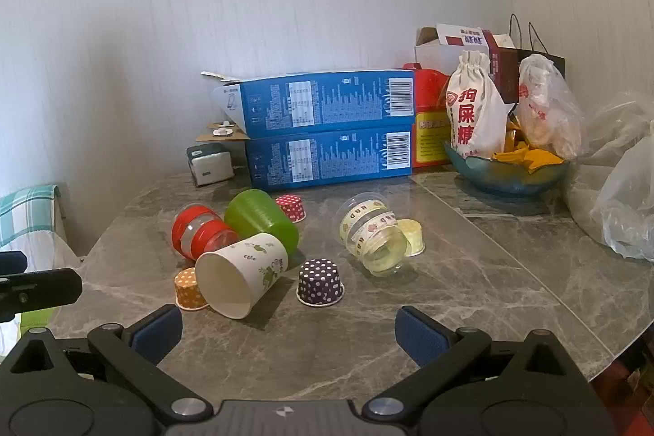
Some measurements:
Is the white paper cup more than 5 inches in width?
No.
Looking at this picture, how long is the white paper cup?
Roughly 3.7 inches.
